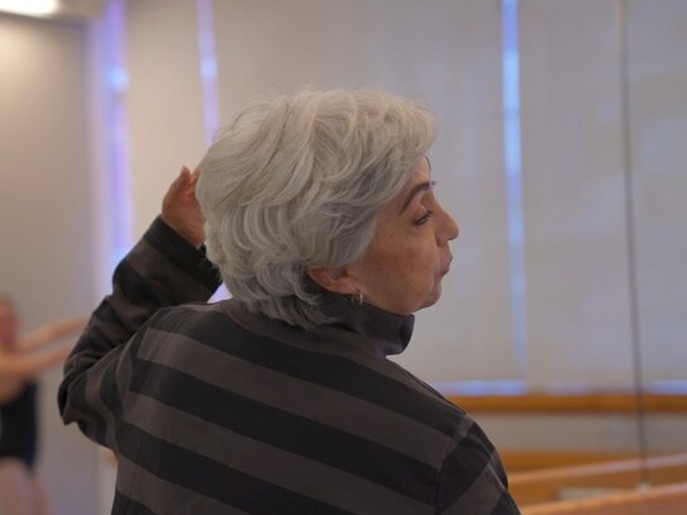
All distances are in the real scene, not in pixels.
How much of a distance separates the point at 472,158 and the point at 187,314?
152cm

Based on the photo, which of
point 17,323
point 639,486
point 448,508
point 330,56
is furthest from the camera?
point 639,486

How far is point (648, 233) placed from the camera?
9.23ft

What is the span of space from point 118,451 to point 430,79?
1.55 meters

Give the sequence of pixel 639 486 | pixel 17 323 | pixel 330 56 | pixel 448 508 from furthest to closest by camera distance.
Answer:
pixel 639 486 → pixel 330 56 → pixel 17 323 → pixel 448 508

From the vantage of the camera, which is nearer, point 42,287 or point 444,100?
point 42,287

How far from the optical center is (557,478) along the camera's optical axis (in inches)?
107

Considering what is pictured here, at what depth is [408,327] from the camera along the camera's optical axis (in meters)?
1.16

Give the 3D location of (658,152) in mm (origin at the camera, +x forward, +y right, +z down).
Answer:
(2834, 677, -226)

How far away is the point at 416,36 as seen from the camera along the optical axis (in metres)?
2.57

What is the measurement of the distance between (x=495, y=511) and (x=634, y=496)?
51.6 inches

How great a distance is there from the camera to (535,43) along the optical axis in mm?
2724

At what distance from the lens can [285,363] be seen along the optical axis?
1096 millimetres

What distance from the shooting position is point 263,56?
220 cm

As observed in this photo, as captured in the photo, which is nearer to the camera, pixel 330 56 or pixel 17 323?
pixel 17 323

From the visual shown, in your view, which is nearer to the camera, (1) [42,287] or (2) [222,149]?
(2) [222,149]

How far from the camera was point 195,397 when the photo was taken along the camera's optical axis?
112cm

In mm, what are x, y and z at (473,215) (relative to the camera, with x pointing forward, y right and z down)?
(2671, 265, -85)

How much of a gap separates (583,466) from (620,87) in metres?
0.85

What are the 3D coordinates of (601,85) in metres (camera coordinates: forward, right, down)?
(2.76, 0.54, -0.36)

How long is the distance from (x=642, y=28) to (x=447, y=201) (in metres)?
0.60

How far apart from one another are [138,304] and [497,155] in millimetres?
1425

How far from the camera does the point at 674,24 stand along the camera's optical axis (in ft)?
9.25
